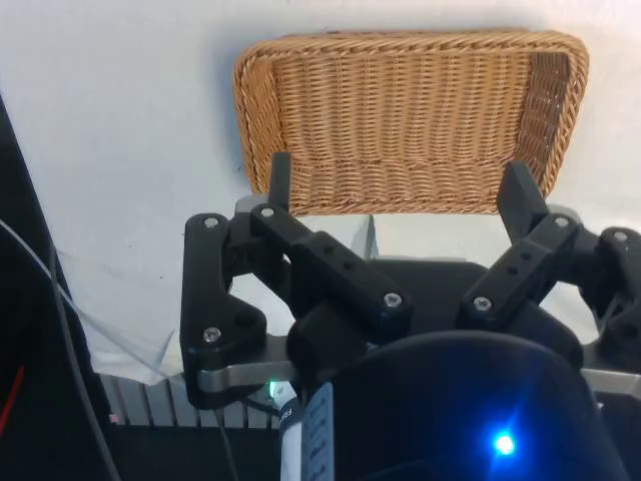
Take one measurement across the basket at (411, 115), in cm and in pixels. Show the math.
True size ≈ 29.5 cm
Opposite edges: (240, 124), (575, 120)
Size in pixels = sqrt((575 - 240)^2 + (124 - 120)^2) = 335 px
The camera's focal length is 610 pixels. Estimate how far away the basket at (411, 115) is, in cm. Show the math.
Depth = focal length * true size / size in pixels = 610 * 29.5 / 335 = 53.7 cm
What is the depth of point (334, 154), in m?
0.628
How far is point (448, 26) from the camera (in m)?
0.544
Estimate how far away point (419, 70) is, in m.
0.561
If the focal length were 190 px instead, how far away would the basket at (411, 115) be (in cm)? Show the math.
Depth = focal length * true size / size in pixels = 190 * 29.5 / 335 = 16.7 cm
